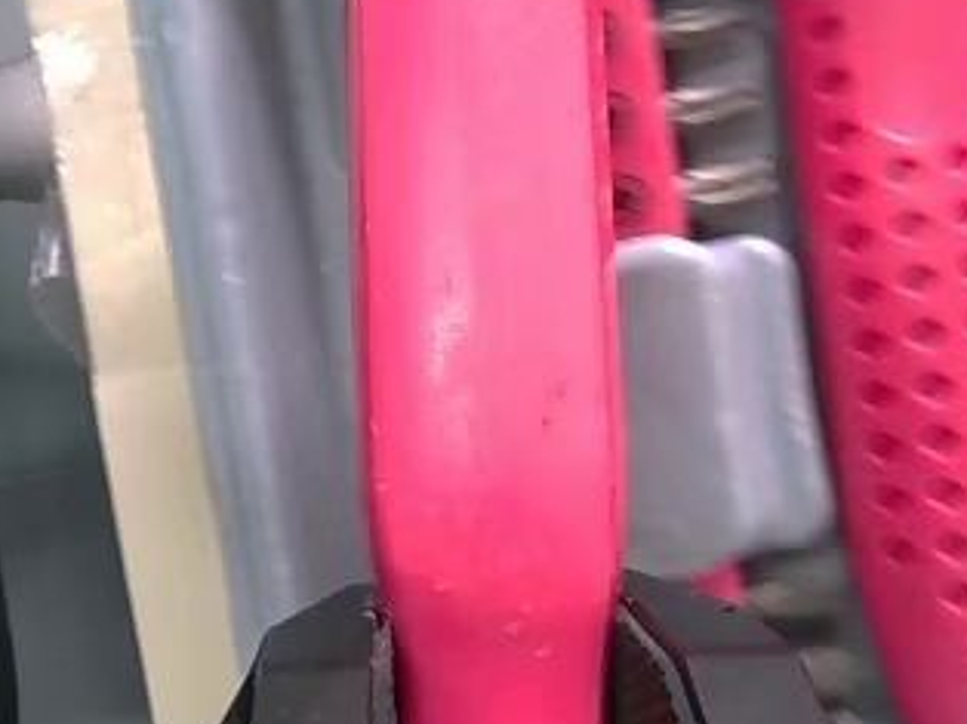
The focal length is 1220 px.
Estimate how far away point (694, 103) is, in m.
0.119
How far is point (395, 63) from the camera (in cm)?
9.1
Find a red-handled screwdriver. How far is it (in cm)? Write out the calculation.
Position in the image: (478, 377)
Edge pixels: (374, 532), (620, 520)
Size in the image = sqrt((620 - 374)^2 + (532 - 520)^2) = 246 px
True size: about 1.8 cm
Depth = focal length * true size / size in the image = 1220 * 1.8 / 246 = 8.9 cm
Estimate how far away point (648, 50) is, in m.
0.118
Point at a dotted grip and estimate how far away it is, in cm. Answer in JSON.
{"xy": [925, 312], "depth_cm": 11.0}
